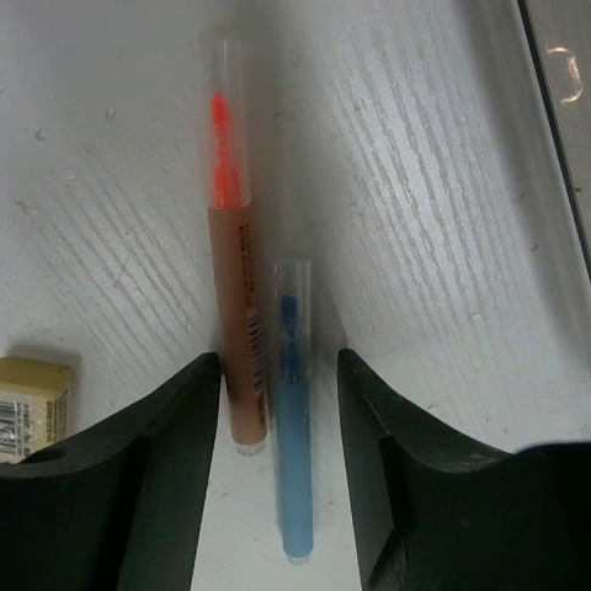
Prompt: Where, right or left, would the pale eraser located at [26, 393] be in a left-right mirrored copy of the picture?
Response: right

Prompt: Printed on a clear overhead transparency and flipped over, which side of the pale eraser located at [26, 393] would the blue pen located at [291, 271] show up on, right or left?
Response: left

